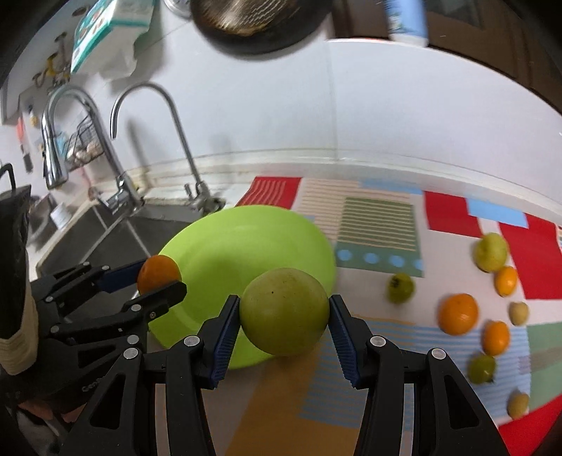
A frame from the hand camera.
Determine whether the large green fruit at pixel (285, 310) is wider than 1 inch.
yes
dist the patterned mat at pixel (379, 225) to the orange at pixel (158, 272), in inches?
I'd say 10.4 inches.
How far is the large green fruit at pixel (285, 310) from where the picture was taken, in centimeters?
It's about 9.3 centimeters away.
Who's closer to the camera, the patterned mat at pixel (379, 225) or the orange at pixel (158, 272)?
The orange is the nearer one.
